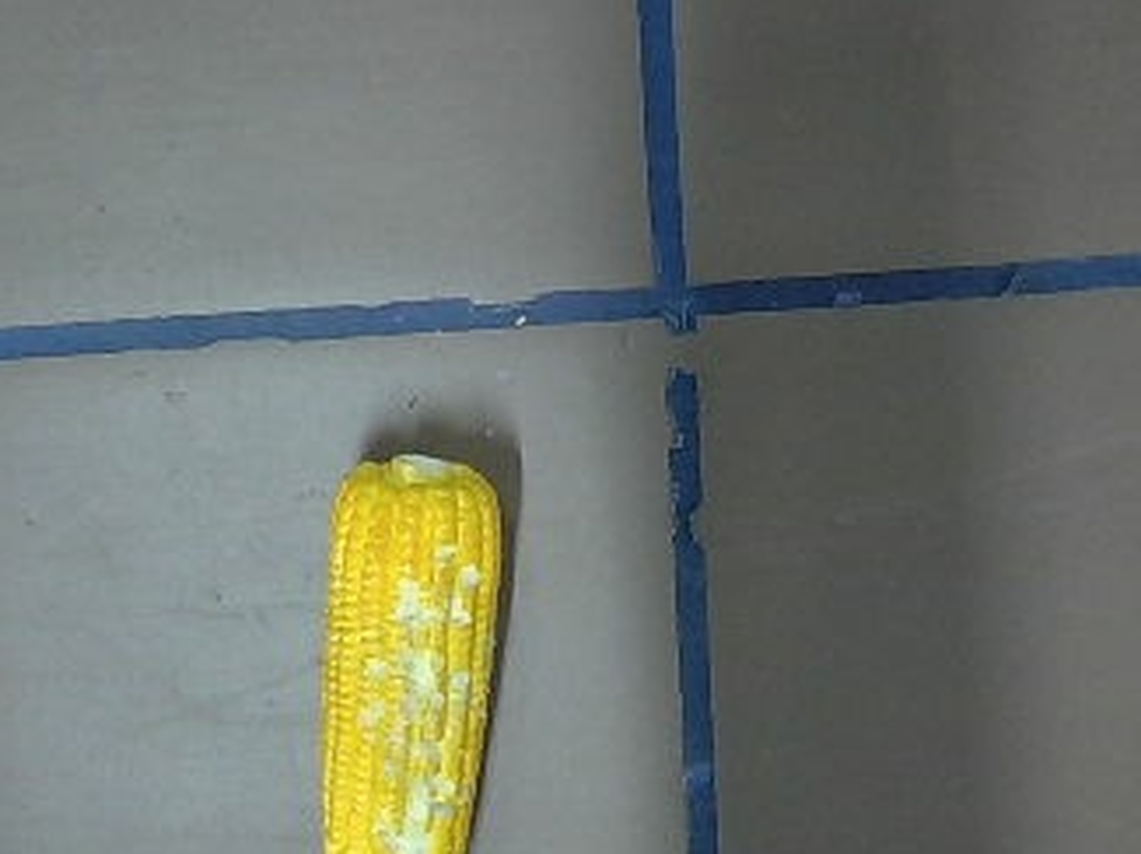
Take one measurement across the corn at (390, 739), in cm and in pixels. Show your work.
True size: about 4.7 cm
Endpoints: (325, 736), (482, 745)
Apparent size = sqrt((482 - 325)^2 + (745 - 736)^2) = 157 px
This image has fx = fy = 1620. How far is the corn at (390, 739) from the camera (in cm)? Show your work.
Distance = focal length * true size / apparent size = 1620 * 4.7 / 157 = 48.5 cm
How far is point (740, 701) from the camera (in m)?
0.516
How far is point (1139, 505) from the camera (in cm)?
50.2
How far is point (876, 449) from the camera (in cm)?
50.0
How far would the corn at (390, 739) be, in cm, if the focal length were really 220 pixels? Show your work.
Distance = focal length * true size / apparent size = 220 * 4.7 / 157 = 6.6 cm
